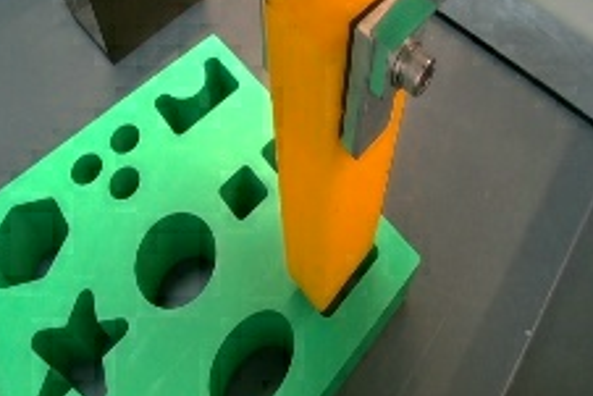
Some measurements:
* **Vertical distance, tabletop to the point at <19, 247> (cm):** 3
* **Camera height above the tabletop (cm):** 29
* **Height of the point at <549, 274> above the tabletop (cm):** 0
